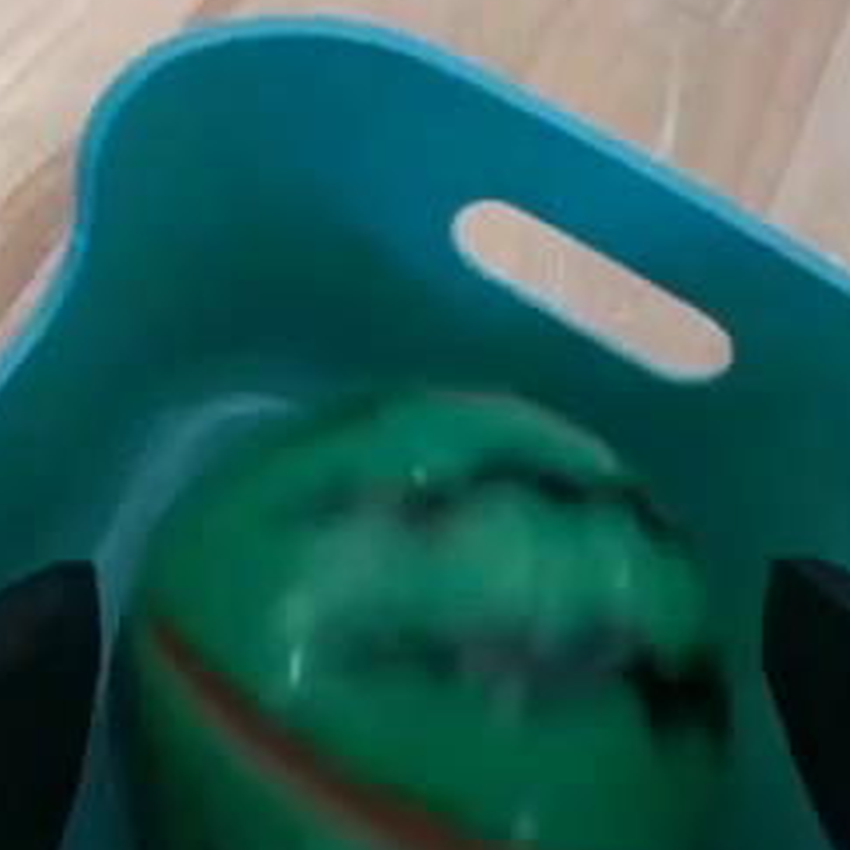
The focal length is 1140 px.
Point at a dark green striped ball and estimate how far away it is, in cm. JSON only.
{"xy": [418, 694], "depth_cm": 9.5}
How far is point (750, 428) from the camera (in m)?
0.13
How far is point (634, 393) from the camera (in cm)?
13.6
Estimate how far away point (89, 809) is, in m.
0.13
